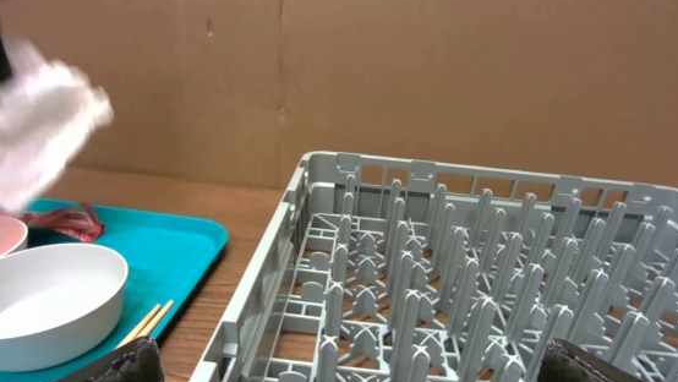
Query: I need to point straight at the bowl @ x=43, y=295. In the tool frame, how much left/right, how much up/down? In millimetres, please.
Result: Left by 270 mm, then down by 138 mm
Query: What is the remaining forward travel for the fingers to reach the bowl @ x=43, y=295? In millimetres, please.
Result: 211 mm
